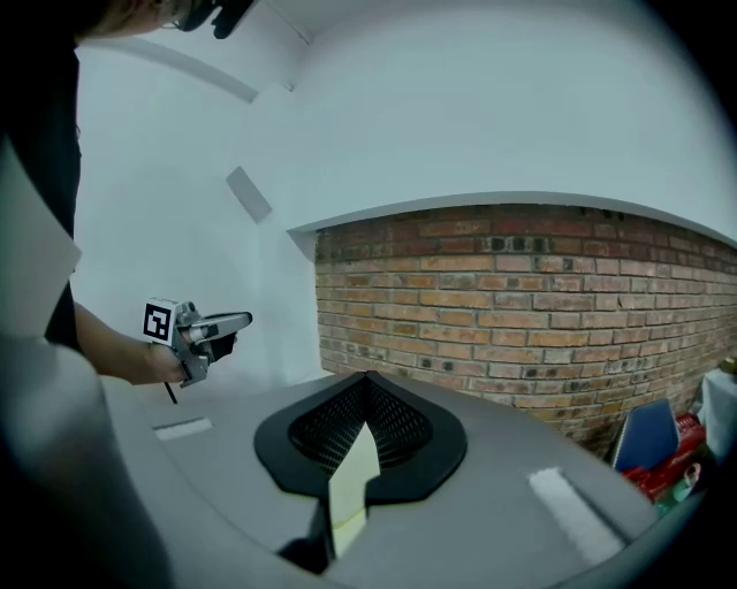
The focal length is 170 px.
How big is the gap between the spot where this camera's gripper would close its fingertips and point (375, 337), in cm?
58.7

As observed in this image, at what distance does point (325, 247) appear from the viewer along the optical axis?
76.5 centimetres

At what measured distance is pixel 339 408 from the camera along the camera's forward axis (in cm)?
7.7

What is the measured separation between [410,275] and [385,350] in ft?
1.006

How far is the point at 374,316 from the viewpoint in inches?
26.55

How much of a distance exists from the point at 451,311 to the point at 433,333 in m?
0.099

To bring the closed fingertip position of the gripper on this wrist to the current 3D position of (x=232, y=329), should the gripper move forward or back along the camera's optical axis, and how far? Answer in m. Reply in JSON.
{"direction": "forward", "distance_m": 0.154}

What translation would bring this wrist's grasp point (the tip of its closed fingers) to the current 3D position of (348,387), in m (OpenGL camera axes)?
(-0.004, 0.001, 0.020)

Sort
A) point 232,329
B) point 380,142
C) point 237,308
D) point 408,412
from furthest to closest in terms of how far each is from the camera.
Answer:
point 237,308 → point 380,142 → point 232,329 → point 408,412

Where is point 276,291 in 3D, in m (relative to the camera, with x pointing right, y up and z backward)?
(-0.371, -0.005, -0.652)

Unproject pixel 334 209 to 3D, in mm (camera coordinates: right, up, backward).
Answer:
(-115, 267, -539)

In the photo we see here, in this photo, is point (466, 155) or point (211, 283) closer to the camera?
point (466, 155)

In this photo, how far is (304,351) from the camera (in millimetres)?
763

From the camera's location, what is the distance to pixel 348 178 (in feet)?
1.657

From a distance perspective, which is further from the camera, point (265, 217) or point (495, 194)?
point (265, 217)

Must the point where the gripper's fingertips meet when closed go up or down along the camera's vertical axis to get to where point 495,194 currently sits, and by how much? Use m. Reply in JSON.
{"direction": "up", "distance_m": 0.294}

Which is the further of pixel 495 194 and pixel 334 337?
pixel 334 337

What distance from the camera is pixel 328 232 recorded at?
74.8 centimetres

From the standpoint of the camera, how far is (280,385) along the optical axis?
68.1cm

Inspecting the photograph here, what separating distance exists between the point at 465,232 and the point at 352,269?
17.32 inches

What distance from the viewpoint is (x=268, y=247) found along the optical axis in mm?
648

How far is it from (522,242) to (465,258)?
0.621 feet

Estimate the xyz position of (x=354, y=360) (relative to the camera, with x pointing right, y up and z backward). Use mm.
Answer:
(-67, -311, -734)

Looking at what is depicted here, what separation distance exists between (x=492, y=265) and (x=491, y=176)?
0.262 metres

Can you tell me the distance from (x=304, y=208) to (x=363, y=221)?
0.763 ft

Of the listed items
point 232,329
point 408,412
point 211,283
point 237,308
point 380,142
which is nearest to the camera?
point 408,412

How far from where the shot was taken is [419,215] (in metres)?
0.564
